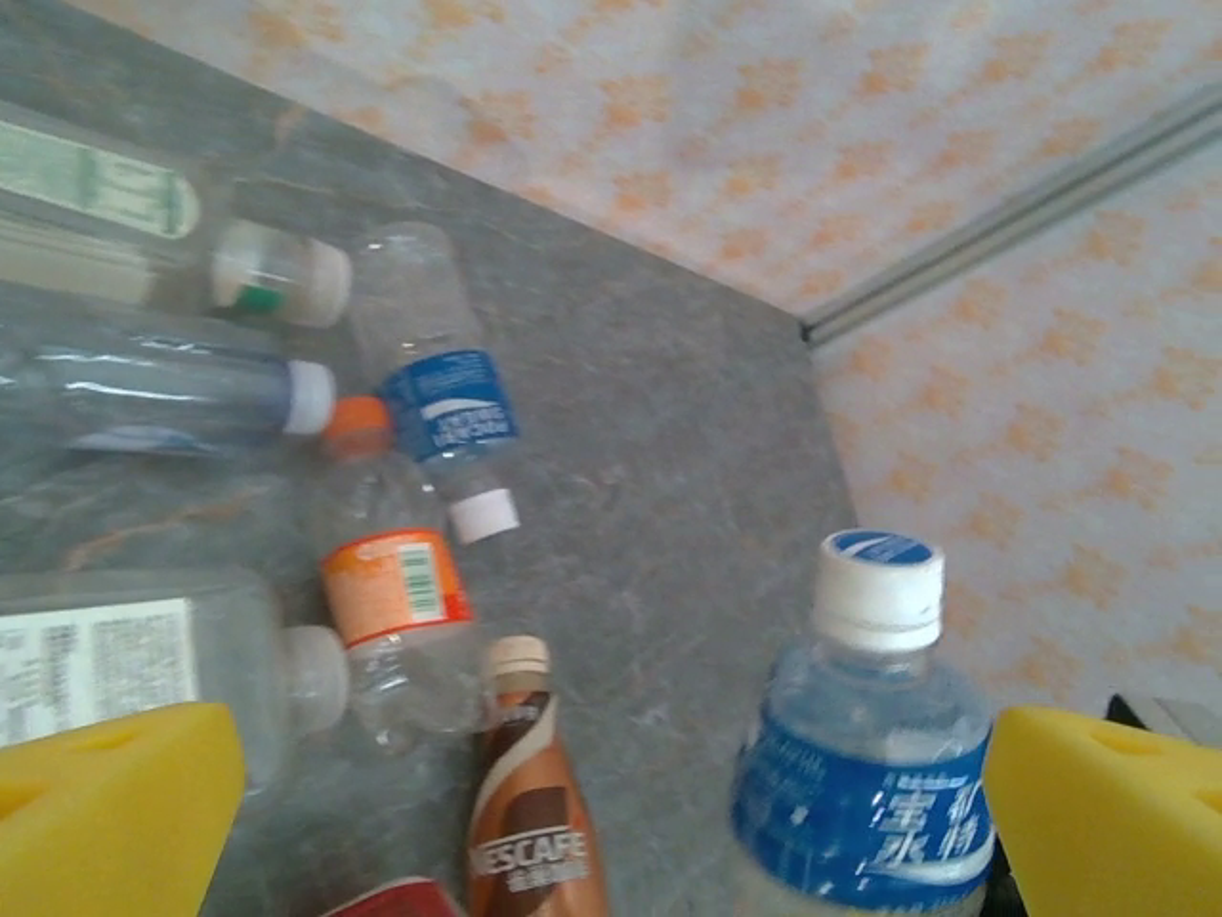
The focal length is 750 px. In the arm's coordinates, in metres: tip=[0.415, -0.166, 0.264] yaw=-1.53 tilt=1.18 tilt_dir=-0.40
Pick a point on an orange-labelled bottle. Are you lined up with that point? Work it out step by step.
Orange-labelled bottle: at (390, 595)
Where the gripper would land if it went straight down: (82, 847)
Offset right in the picture ≈ 0.067 m
Offset up in the picture ≈ 0.090 m
Picture right, in the arm's axes = (cos(yaw), sin(yaw)) = (cos(-1.53), sin(-1.53)) = (0.041, -0.999)
Picture up, in the arm's axes = (-sin(yaw), cos(yaw)) = (0.999, 0.041)
Move = offset right × picture right + offset up × picture up = 0.067 × (0.041, -0.999) + 0.090 × (0.999, 0.041) = (0.093, -0.063) m
New position = tip + move = (0.415, -0.166) + (0.093, -0.063) = (0.508, -0.229) m
Distance to move = √(0.093² + (-0.063)²) = 0.112 m
Lined up (within 0.02 m)? 0.112 ≥ 0.02, so no
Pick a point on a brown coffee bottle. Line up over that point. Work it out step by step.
Brown coffee bottle: at (533, 822)
Where the gripper would land if it went straight down: (82, 847)
Offset right in the picture ≈ 0.151 m
Offset up in the picture ≈ 0.014 m
Picture right, in the arm's axes = (cos(yaw), sin(yaw)) = (cos(-1.53), sin(-1.53)) = (0.041, -0.999)
Picture up, in the arm's axes = (-sin(yaw), cos(yaw)) = (0.999, 0.041)
Move = offset right × picture right + offset up × picture up = 0.151 × (0.041, -0.999) + 0.014 × (0.999, 0.041) = (0.020, -0.150) m
New position = tip + move = (0.415, -0.166) + (0.020, -0.150) = (0.435, -0.316) m
Distance to move = √(0.020² + (-0.150)²) = 0.151 m
Lined up before moving (within 0.02 m)? 0.151 ≥ 0.02, so no
